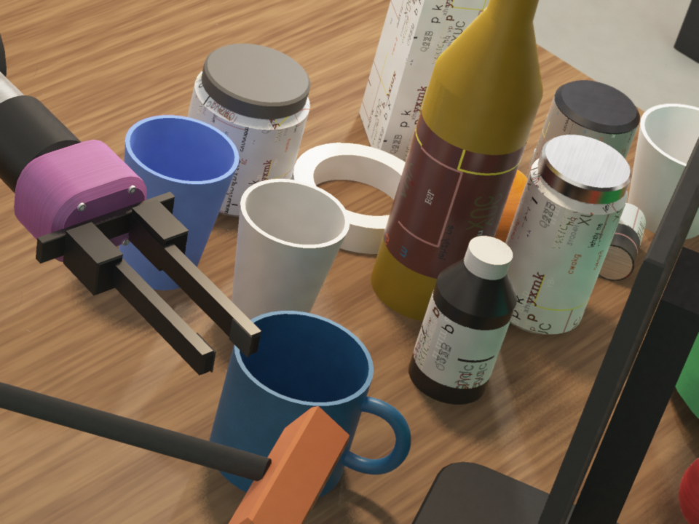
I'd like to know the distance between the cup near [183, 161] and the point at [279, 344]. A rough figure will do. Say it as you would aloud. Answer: Eighteen centimetres.
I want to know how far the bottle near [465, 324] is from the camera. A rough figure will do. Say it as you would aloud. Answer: One hundred forty centimetres.
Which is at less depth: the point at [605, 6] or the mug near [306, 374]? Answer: The mug near [306, 374].
